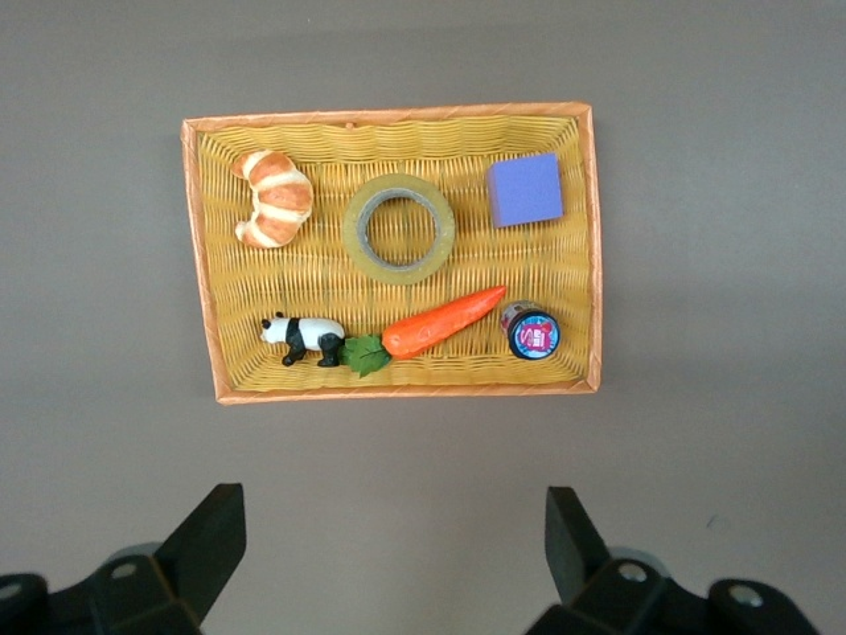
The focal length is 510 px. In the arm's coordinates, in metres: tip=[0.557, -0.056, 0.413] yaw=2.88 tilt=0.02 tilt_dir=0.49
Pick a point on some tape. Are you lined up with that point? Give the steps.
Tape: at (391, 185)
Going straight down, the gripper lands at: (424, 344)
Offset right in the image ≈ -0.029 m
Offset up in the image ≈ 0.161 m
Image right, in the arm's axes = (cos(yaw), sin(yaw)) = (cos(2.88), sin(2.88)) = (-0.966, 0.259)
Image up, in the arm's axes = (-sin(yaw), cos(yaw)) = (-0.259, -0.966)
Move = offset right × image right + offset up × image up = -0.029 × (-0.966, 0.259) + 0.161 × (-0.259, -0.966) = (-0.014, -0.163) m
Target = tip + move = (0.557, -0.056) + (-0.014, -0.163) = (0.543, -0.219) m
Distance to move = √((-0.014)² + (-0.163)²) = 0.164 m
Lined up (within 0.02 m)? 0.164 ≥ 0.02, so no
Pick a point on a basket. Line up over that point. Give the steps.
Basket: at (547, 261)
Going straight down, the gripper lands at: (424, 344)
Offset right in the image ≈ 0.135 m
Offset up in the image ≈ 0.086 m
Image right, in the arm's axes = (cos(yaw), sin(yaw)) = (cos(2.88), sin(2.88)) = (-0.966, 0.259)
Image up, in the arm's axes = (-sin(yaw), cos(yaw)) = (-0.259, -0.966)
Move = offset right × image right + offset up × image up = 0.135 × (-0.966, 0.259) + 0.086 × (-0.259, -0.966) = (-0.153, -0.048) m
Target = tip + move = (0.557, -0.056) + (-0.153, -0.048) = (0.404, -0.104) m
Distance to move = √((-0.153)² + (-0.048)²) = 0.160 m
Lined up already (within 0.02 m)? 0.160 ≥ 0.02, so no
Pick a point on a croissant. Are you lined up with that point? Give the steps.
Croissant: at (283, 195)
Going straight down, the gripper lands at: (424, 344)
Offset right in the image ≈ -0.137 m
Offset up in the image ≈ 0.155 m
Image right, in the arm's axes = (cos(yaw), sin(yaw)) = (cos(2.88), sin(2.88)) = (-0.966, 0.259)
Image up, in the arm's axes = (-sin(yaw), cos(yaw)) = (-0.259, -0.966)
Move = offset right × image right + offset up × image up = -0.137 × (-0.966, 0.259) + 0.155 × (-0.259, -0.966) = (0.092, -0.185) m
Target = tip + move = (0.557, -0.056) + (0.092, -0.185) = (0.649, -0.241) m
Distance to move = √(0.092² + (-0.185)²) = 0.207 m
Lined up (within 0.02 m)? 0.207 ≥ 0.02, so no
